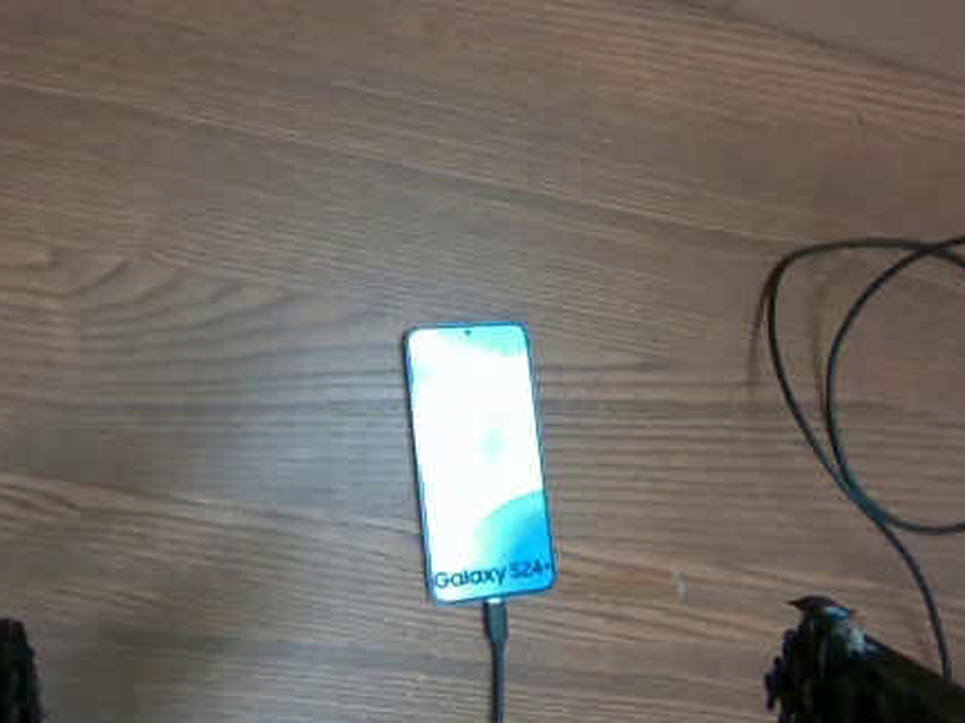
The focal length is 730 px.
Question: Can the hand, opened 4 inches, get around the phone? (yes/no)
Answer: Yes.

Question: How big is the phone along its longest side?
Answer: 6.1 inches.

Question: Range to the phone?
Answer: 16.6 inches.

